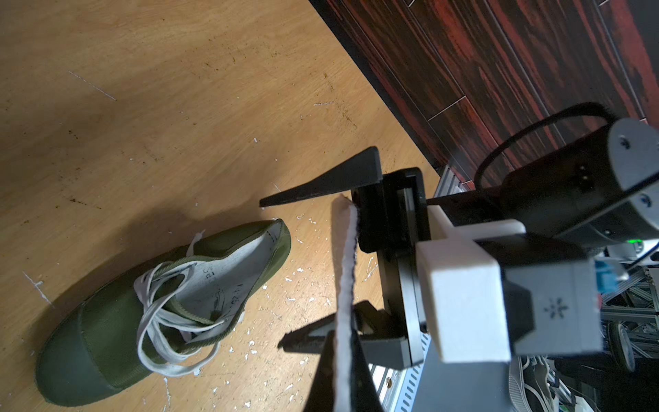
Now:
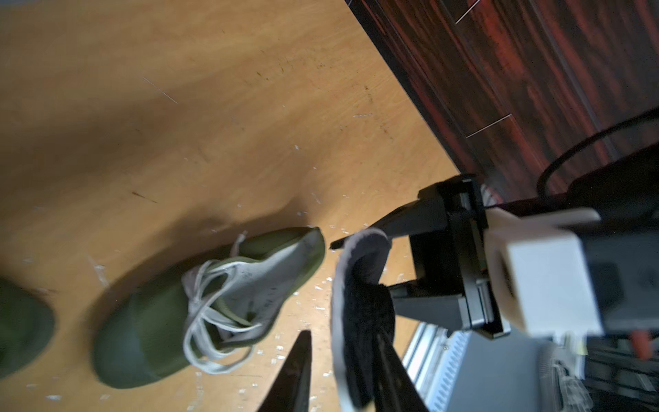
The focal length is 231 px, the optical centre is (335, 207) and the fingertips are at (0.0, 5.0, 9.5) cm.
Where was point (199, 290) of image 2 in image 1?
[151, 294]
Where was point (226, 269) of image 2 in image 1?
[182, 269]
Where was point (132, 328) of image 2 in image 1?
[81, 343]
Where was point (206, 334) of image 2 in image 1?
[163, 338]
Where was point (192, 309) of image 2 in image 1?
[144, 314]
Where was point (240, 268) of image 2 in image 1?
[198, 267]
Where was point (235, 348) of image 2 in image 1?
[199, 348]
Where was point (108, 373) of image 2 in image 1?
[59, 392]
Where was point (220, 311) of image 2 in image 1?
[178, 313]
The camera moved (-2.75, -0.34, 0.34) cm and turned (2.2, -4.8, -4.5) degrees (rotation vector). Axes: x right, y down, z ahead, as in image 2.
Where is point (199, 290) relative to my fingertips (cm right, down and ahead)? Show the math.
In image 1: (151, 294)
Lens distortion: small
With the camera's turn undone = (151, 294) rotated by (-2.2, 4.8, 4.5) degrees = (172, 285)
Parallax in x = 172 - 199 = -27 px
Pixels from centre = 172 - 335 = -163 px
Depth = (focal length * move right - pixels from centre * move ahead) / parallax = (231 * (-2.75) - (-163) * 0.34) / (-27) = (-635.25 - (-55.42)) / (-27) = -579.83 / (-27) = 21.5 cm
Right of the camera: about -12.7 cm
Down from the camera: about 7.3 cm
Offset = (right, down, depth) - fingertips = (-12.7, 7.3, 21.5) - (0.0, 5.0, 9.5) = (-12.7, 2.3, 12.0) cm
Is that point where the fingertips would close? no
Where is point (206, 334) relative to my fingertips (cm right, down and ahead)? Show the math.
In image 1: (163, 338)
Lens distortion: small
With the camera's turn undone = (163, 338) rotated by (-2.2, 4.8, 4.5) degrees = (179, 329)
Parallax in x = 179 - 206 = -27 px
Pixels from centre = 179 - 335 = -156 px
Depth = (focal length * move right - pixels from centre * move ahead) / parallax = (231 * (-2.75) - (-156) * 0.34) / (-27) = (-635.25 - (-53.04)) / (-27) = -582.21 / (-27) = 21.6 cm
Right of the camera: about -12.2 cm
Down from the camera: about 11.1 cm
Offset = (right, down, depth) - fingertips = (-12.2, 11.1, 21.6) - (0.0, 5.0, 9.5) = (-12.2, 6.1, 12.1) cm
Is that point where the fingertips would close? no
